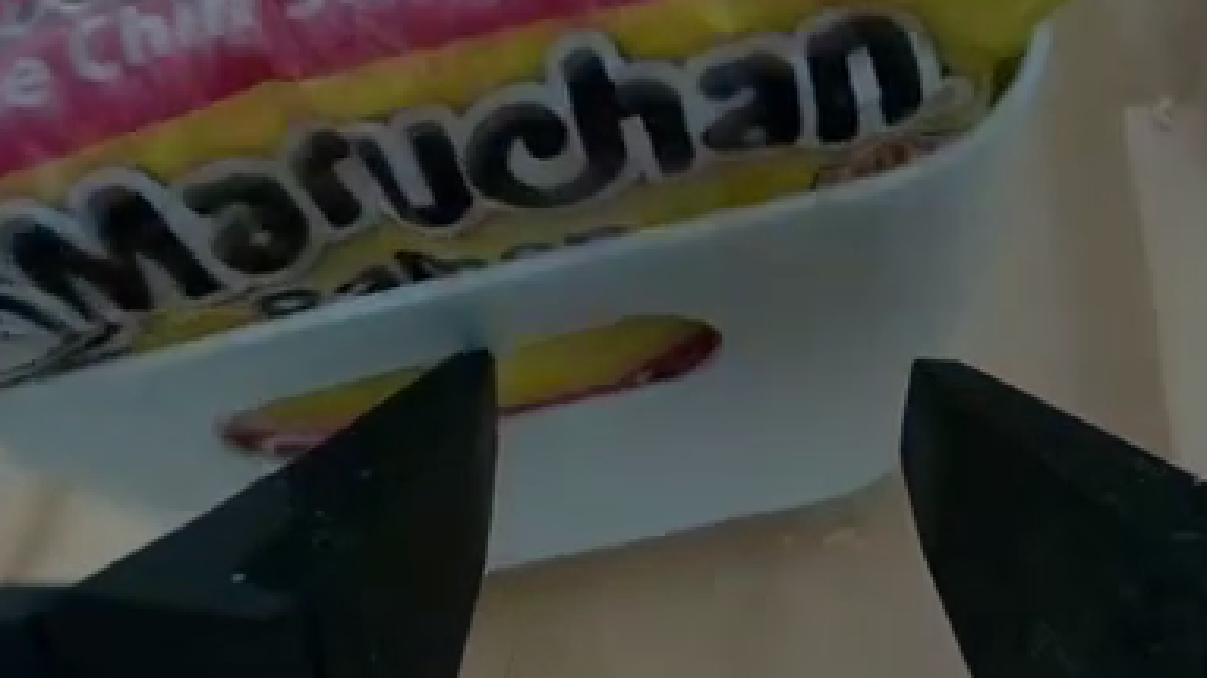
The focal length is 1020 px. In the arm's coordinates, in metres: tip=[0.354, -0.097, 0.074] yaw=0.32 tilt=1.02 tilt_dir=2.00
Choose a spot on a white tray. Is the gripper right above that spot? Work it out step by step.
White tray: at (146, 427)
Spot straight below the gripper: (768, 626)
Offset right in the picture ~ -0.064 m
Offset up in the picture ~ 0.001 m
Picture right, in the arm's axes = (cos(yaw), sin(yaw)) = (cos(0.32), sin(0.32)) = (0.949, 0.315)
Picture up, in the arm's axes = (-sin(yaw), cos(yaw)) = (-0.315, 0.949)
Move = offset right * picture right + offset up * picture up = -0.064 * (0.949, 0.315) + 0.001 * (-0.315, 0.949) = (-0.061, -0.019) m
New position = tip + move = (0.354, -0.097) + (-0.061, -0.019) = (0.293, -0.116) m
Distance to move = sqrt((-0.061)**2 + (-0.019)**2) = 0.064 m
Lined up (within 0.02 m)? 0.064 >= 0.02, so no
